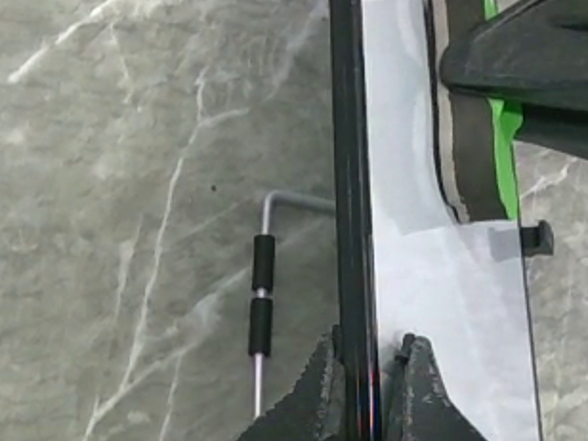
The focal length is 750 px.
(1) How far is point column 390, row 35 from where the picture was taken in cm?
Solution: 19.0
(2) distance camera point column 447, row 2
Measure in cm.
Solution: 22.6
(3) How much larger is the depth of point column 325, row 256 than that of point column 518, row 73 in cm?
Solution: 17.5
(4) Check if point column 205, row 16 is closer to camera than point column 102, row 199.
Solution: nope
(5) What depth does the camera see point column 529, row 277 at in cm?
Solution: 44.3
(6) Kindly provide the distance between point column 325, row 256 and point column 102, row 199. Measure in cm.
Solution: 11.1
